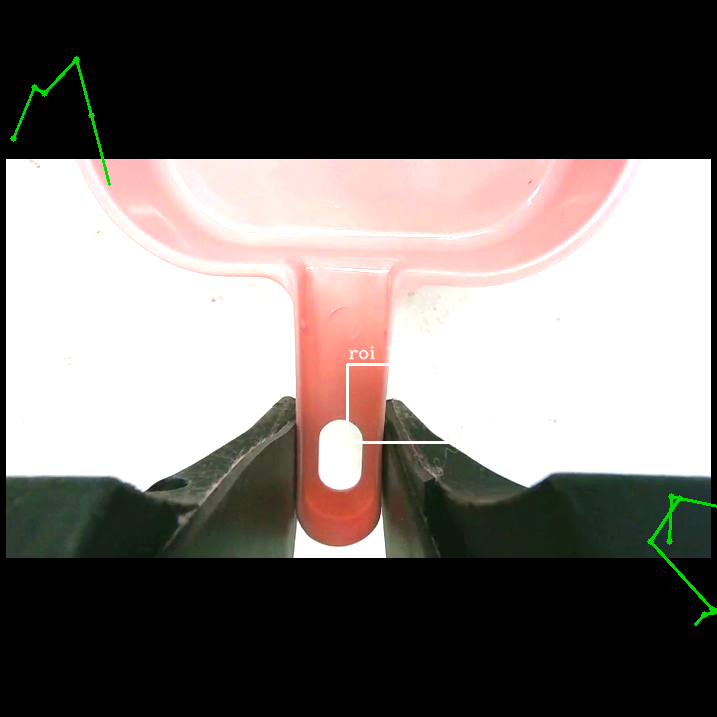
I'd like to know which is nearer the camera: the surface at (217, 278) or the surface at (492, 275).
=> The surface at (492, 275), by the look of it.
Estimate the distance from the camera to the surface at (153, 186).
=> 123 millimeters or so.
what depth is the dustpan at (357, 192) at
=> I'd estimate 126 millimeters.
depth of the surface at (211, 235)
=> Its depth is about 126 millimeters.
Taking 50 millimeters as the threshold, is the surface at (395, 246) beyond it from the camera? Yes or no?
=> yes
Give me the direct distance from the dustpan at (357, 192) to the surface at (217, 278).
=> Around 111 millimeters.
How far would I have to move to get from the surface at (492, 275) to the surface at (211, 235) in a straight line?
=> The distance is about 83 millimeters.
